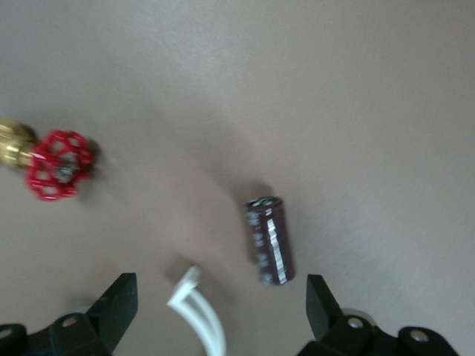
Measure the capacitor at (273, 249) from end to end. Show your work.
Real size ≈ 6.7 cm
Opposite edges: (261, 197), (282, 284)
Size in pixels = sqrt((282 - 261)^2 + (284 - 197)^2) = 89 px
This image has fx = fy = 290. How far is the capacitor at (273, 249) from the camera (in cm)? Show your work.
Depth = focal length * real size / size in pixels = 290 * 6.7 / 89 = 21.8 cm
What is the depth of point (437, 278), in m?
0.243
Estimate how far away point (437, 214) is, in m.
0.232
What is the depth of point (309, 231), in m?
0.236
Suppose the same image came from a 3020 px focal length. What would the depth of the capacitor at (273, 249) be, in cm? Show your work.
Depth = focal length * real size / size in pixels = 3020 * 6.7 / 89 = 227.3 cm
